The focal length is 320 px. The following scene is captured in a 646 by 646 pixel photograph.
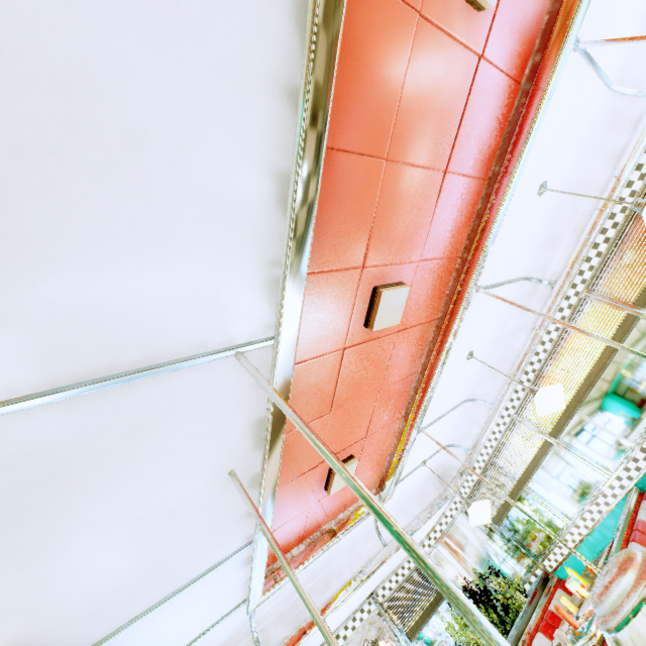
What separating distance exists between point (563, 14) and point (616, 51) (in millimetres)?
1340

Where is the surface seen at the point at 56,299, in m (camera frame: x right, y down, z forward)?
(-0.92, -0.08, 1.11)

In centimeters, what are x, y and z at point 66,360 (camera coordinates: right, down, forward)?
(-97, 14, 122)

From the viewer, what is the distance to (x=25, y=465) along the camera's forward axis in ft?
4.25

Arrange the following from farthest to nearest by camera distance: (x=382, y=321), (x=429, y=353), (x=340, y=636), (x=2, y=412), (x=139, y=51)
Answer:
(x=340, y=636)
(x=429, y=353)
(x=382, y=321)
(x=2, y=412)
(x=139, y=51)

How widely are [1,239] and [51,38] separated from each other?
1.86 feet

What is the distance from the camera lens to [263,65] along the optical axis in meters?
1.19

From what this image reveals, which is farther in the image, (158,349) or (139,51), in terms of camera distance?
(158,349)

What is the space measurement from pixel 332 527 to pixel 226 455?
8.65 ft

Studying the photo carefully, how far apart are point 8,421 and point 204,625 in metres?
2.90

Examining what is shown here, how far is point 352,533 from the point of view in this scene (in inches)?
174

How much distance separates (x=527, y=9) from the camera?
2.11 meters

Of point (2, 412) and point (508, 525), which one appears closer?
point (2, 412)

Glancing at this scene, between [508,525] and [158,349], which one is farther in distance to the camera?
[508,525]

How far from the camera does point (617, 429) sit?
155 inches

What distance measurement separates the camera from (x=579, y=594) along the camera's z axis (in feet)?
12.2

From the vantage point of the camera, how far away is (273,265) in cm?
161

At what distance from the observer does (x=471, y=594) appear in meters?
4.91

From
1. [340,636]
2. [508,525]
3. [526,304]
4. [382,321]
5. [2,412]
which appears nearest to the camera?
[2,412]

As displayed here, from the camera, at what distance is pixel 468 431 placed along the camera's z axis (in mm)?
5305

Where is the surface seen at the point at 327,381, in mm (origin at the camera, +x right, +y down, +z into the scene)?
(36, 464, 2584)

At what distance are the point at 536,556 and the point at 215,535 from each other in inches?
208

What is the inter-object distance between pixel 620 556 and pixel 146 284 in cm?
157
